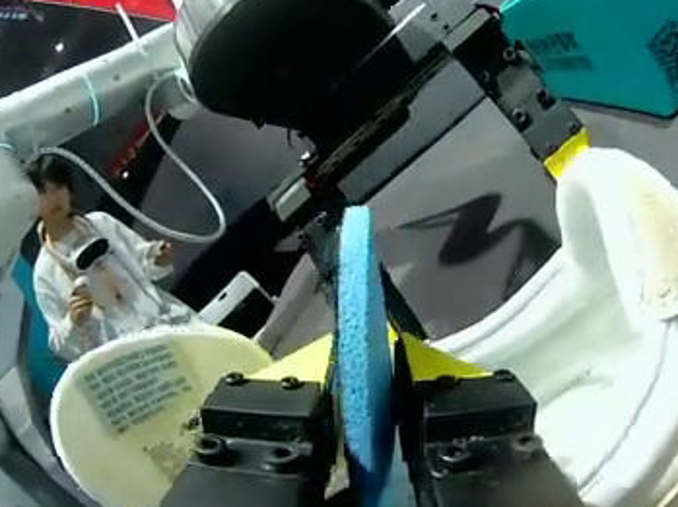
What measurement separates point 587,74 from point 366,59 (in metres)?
0.30

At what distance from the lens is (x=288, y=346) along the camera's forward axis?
1.860 feet

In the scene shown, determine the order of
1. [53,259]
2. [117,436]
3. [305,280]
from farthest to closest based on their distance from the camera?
1. [53,259]
2. [305,280]
3. [117,436]

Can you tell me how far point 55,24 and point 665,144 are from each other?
6.44 meters

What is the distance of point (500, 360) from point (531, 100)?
9.5 centimetres

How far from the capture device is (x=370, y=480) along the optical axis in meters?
0.08

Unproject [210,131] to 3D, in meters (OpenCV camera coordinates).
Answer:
(-0.890, -0.813, 2.643)

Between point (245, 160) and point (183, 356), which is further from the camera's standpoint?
point (245, 160)

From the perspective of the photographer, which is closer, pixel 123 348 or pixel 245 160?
pixel 123 348

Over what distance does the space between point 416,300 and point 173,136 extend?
278.8 centimetres

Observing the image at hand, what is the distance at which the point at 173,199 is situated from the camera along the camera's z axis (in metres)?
2.86

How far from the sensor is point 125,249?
1.42 m

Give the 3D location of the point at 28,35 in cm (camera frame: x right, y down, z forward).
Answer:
(-438.7, -271.2, 386.6)

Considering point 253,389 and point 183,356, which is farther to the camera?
point 183,356

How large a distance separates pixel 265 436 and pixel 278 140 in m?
2.64

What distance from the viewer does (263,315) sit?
2395 mm

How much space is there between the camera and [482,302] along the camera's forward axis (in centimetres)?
29.7

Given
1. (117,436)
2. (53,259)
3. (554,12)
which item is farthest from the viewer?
(53,259)

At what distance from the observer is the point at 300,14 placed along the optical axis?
0.395 ft

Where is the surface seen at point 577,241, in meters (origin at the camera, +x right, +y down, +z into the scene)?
(0.064, -0.001, 0.098)

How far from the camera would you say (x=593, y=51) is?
272 millimetres

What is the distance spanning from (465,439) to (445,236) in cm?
38.8

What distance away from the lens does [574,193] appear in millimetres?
88
